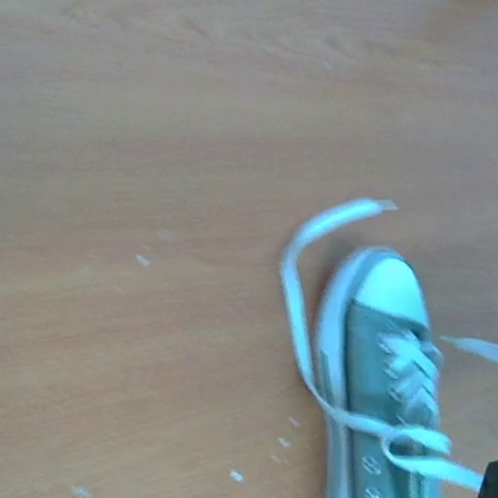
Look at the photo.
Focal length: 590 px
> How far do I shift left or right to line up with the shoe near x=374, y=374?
106 mm right
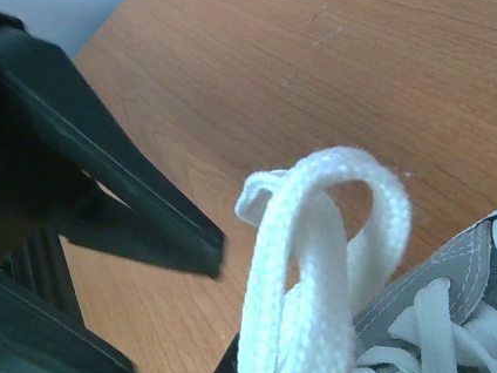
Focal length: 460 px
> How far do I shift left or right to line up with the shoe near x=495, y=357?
60 mm right
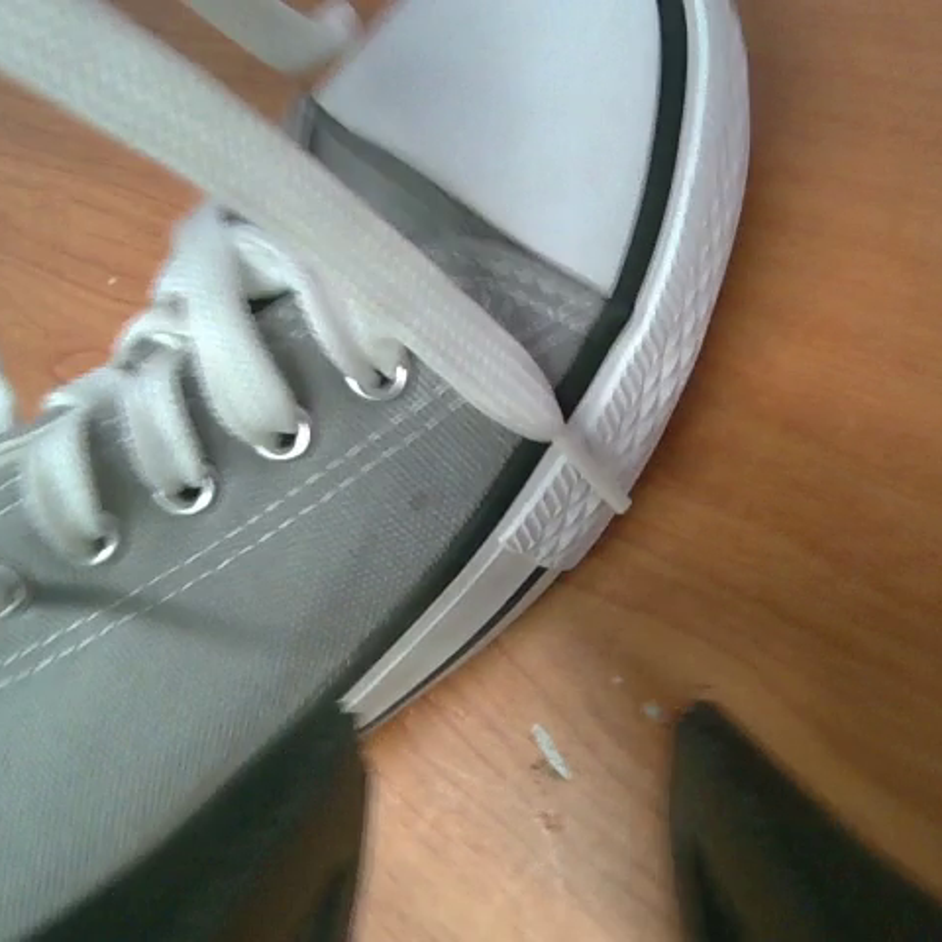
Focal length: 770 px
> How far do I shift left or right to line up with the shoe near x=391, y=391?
18 mm left
